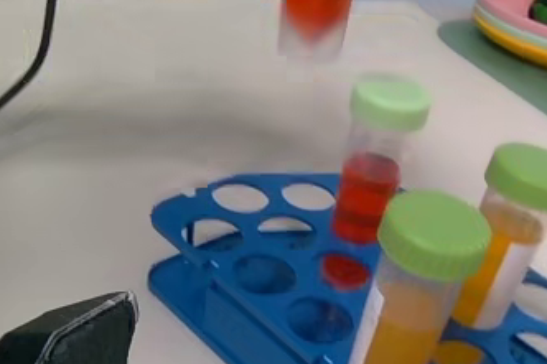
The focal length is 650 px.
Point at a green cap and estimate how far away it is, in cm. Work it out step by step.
Position in the image: (432, 234)
Endpoints: (386, 212), (481, 260)
Span in pixels = sqrt((481 - 386)^2 + (260 - 212)^2) = 106 px
Actual span ≈ 3.2 cm
Depth = focal length * actual span / span in pixels = 650 * 3.2 / 106 = 19.6 cm
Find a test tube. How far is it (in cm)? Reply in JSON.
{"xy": [531, 185], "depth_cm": 23.2}
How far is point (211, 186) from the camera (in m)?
0.320
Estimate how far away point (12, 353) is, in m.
0.073
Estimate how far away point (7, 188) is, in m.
0.358
